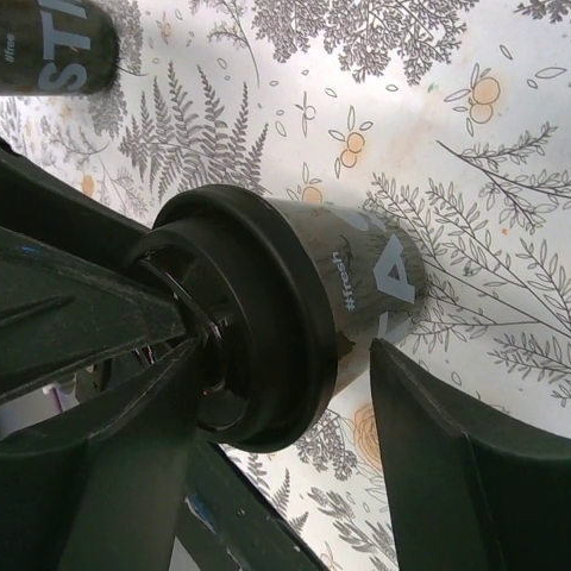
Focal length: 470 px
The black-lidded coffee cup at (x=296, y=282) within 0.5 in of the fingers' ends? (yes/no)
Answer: No.
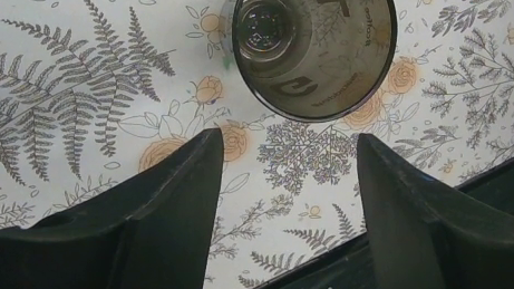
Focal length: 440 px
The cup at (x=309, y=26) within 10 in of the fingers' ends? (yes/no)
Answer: Yes.
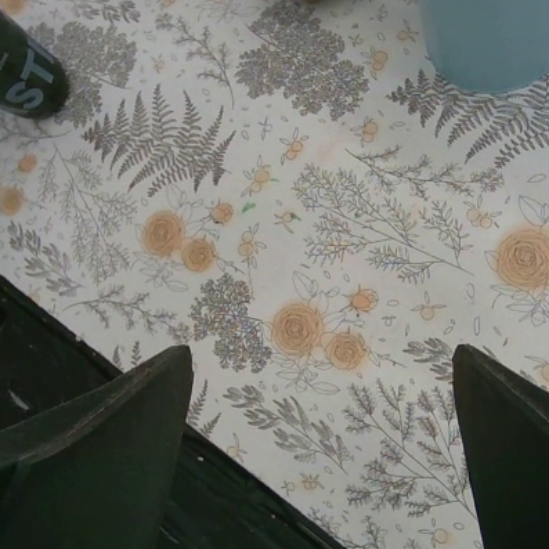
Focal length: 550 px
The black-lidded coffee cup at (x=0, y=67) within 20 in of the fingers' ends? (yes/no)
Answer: Yes.
